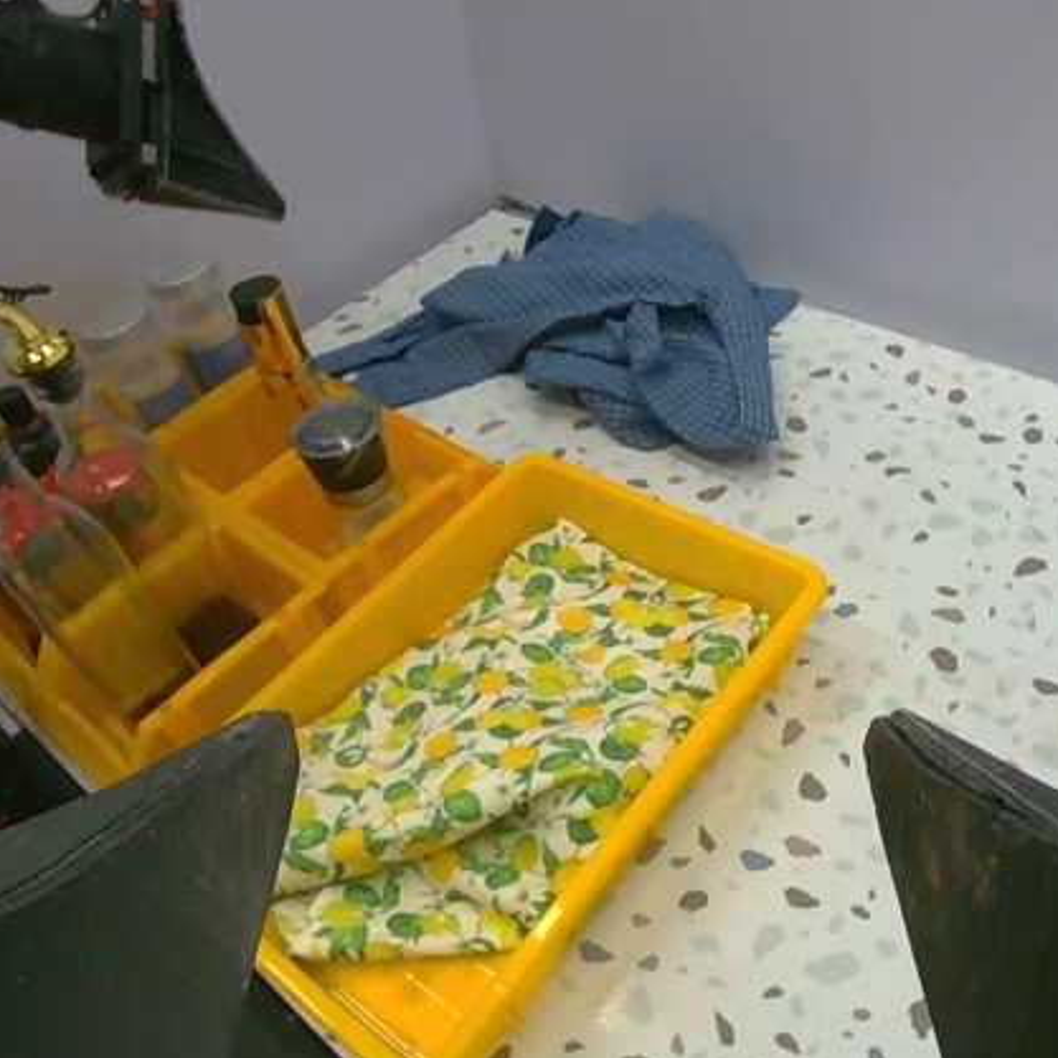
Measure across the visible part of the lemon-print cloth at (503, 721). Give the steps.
Actual size ≈ 32.5 cm
Endpoints: (314, 957), (630, 563)
Apparent size = sqrt((630 - 314)^2 + (957 - 563)^2) = 505 px
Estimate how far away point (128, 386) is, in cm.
77.3
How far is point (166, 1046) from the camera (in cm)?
10.5
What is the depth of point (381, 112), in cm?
99.5
